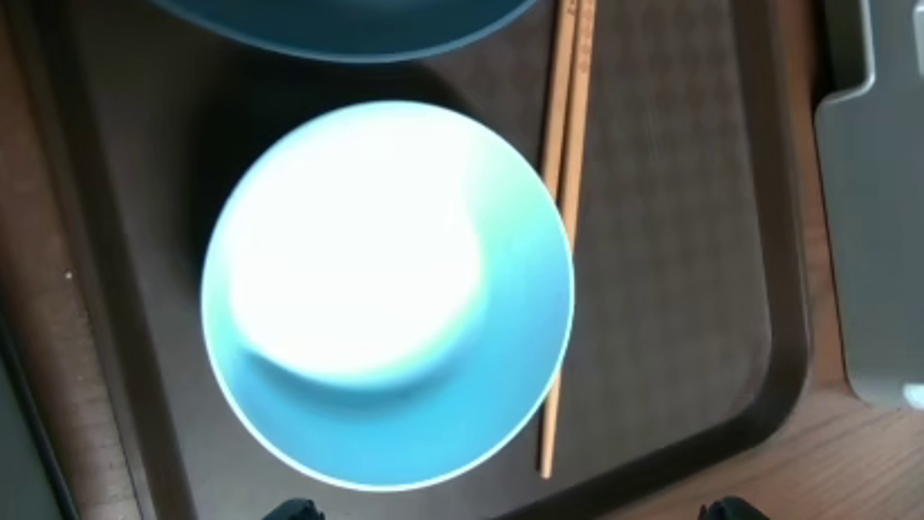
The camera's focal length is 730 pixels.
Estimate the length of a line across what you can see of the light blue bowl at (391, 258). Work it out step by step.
Actual size ≈ 11.9 cm
Edge pixels: (387, 104), (387, 489)
Size in pixels = 489 - 104 = 385 px
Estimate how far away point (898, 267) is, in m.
0.355
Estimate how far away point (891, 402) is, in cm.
38.6
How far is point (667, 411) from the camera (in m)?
0.333
